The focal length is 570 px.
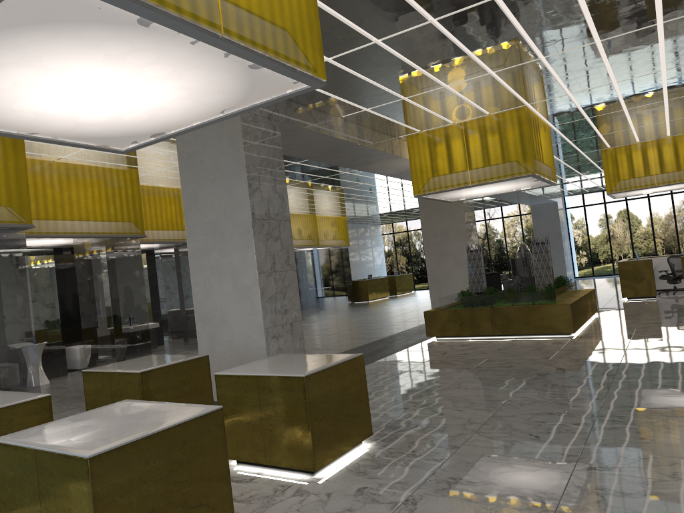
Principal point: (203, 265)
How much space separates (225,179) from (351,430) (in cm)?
538

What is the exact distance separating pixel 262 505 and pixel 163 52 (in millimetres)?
4362

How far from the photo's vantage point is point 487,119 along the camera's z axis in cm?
1496

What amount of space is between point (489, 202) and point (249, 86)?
39.0 m

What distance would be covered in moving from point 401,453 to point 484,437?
119cm

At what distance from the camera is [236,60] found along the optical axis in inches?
194

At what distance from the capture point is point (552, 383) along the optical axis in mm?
9608

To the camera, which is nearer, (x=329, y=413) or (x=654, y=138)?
(x=329, y=413)

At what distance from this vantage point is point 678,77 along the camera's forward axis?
13.3 m

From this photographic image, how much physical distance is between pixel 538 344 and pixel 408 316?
1109 centimetres

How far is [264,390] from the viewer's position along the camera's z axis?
6595 millimetres

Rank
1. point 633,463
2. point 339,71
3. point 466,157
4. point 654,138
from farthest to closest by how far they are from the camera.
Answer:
point 654,138, point 466,157, point 339,71, point 633,463

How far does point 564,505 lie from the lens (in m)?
4.98

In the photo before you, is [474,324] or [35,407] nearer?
[35,407]

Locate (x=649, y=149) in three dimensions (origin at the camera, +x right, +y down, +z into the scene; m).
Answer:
(16.74, -4.32, 21.37)

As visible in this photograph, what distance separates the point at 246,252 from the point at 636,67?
374 inches

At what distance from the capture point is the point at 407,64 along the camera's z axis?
10488mm

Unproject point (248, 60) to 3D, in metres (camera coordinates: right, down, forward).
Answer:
(0.39, -1.76, 4.89)

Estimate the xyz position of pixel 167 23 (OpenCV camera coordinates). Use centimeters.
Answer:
(-25, -172, 406)

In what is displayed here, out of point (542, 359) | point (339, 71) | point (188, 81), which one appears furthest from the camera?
point (542, 359)

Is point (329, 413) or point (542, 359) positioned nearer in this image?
point (329, 413)

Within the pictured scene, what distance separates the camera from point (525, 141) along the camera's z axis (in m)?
14.4

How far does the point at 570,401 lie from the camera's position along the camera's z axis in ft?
27.4
